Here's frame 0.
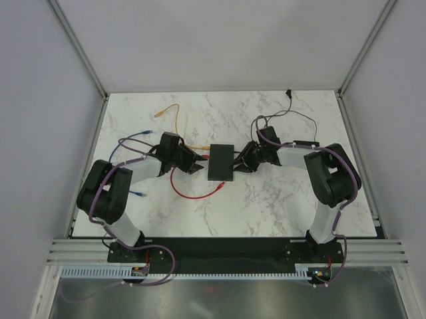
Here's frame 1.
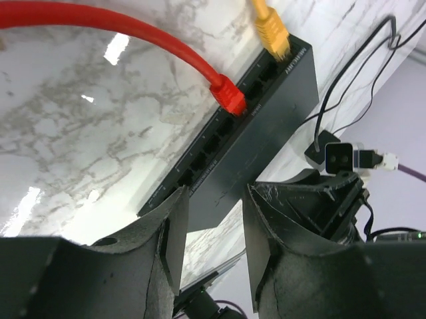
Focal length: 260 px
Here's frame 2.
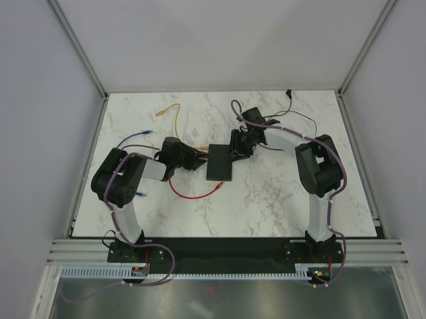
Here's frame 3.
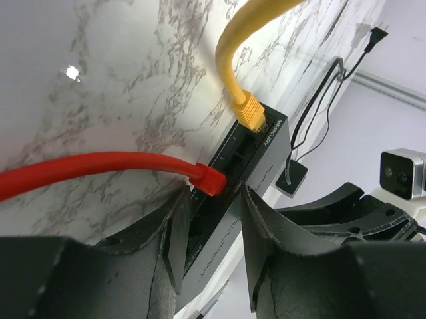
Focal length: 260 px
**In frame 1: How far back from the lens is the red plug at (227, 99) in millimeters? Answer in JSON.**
{"value_mm": 147}

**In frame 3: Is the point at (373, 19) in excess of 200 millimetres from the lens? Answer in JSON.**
{"value": true}

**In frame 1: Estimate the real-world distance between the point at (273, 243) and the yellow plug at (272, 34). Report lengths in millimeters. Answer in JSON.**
{"value_mm": 115}

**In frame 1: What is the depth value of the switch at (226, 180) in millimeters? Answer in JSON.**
{"value_mm": 203}

